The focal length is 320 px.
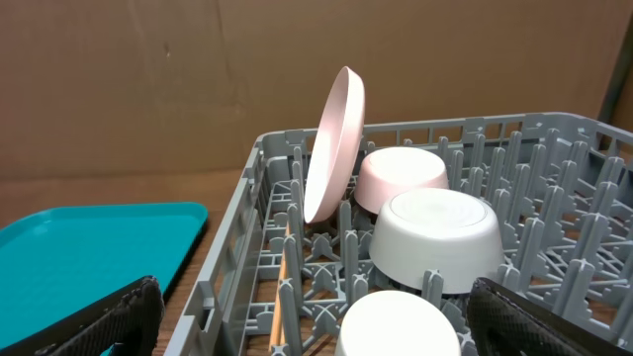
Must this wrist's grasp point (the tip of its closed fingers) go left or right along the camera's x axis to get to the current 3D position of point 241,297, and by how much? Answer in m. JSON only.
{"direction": "left", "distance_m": 0.064}

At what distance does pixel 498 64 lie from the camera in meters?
0.546

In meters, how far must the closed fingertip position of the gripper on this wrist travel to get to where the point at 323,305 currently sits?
0.223

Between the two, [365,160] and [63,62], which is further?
[63,62]

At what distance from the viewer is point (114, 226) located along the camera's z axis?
47.5cm

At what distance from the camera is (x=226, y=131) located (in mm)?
607

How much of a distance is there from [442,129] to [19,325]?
1.913 feet

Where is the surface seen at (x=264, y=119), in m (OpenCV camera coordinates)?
(-0.091, -0.107, 0.595)

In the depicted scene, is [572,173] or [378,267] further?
[572,173]

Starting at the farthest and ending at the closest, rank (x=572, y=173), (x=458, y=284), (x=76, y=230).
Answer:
(x=76, y=230), (x=572, y=173), (x=458, y=284)

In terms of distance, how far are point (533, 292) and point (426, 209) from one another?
13.3 centimetres

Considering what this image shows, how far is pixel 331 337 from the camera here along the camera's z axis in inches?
11.07

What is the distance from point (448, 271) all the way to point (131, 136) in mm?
607

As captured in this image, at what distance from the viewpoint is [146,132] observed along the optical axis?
610 millimetres

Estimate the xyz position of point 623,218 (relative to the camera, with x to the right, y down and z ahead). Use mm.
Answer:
(377, 50, 387)

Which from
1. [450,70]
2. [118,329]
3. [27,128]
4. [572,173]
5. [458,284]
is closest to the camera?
[118,329]

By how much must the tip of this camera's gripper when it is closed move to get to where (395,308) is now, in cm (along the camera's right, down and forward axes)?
(4.2, 3.3, 7.0)

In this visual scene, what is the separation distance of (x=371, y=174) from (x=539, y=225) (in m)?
0.168

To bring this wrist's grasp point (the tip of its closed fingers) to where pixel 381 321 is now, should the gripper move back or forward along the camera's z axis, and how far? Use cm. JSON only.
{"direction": "forward", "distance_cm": 6.3}

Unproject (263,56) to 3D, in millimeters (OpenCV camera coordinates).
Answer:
(-85, -205, 547)

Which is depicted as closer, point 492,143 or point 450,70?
point 492,143

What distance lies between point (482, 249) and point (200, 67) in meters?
0.513

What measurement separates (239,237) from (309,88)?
0.340 metres

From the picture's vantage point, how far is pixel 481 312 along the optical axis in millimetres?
88

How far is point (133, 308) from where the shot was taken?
81 millimetres

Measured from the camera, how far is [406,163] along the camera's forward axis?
381mm

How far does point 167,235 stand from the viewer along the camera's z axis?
0.447 meters
